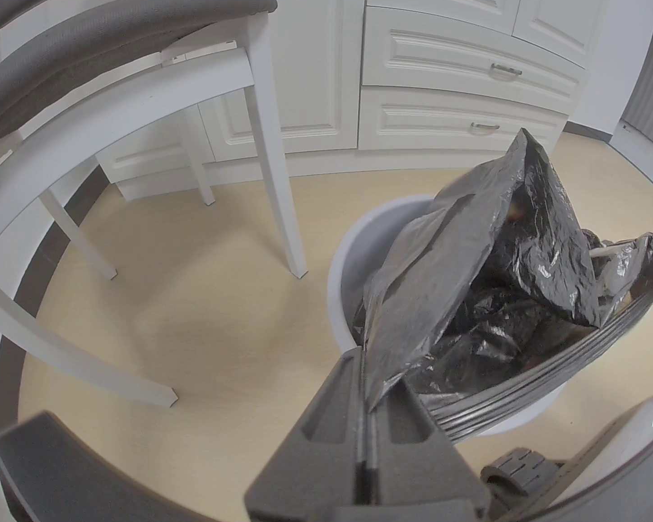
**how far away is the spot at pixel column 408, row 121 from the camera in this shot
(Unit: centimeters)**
around 53.3 cm

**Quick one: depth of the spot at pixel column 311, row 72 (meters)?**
around 0.430 m

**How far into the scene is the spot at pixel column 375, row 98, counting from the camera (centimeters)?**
around 48.3 cm

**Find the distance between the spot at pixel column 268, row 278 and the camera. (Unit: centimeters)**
around 47.3 cm

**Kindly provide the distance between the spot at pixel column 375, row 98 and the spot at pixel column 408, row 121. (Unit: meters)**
around 0.115 m

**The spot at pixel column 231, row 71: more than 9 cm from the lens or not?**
yes

